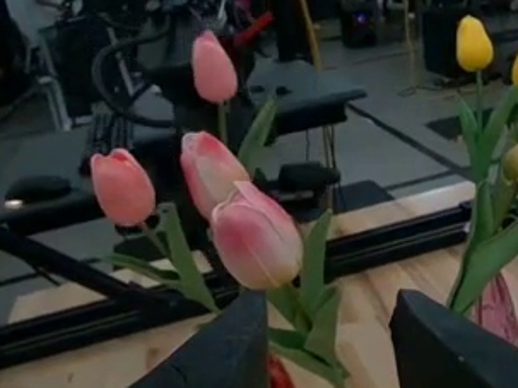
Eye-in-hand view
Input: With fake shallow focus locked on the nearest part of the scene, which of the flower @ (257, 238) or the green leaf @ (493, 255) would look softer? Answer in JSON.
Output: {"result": "the green leaf"}
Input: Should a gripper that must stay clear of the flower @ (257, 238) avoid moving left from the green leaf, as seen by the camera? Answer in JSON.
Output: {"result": "yes"}
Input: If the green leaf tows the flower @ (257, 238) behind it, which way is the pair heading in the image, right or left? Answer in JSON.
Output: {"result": "right"}
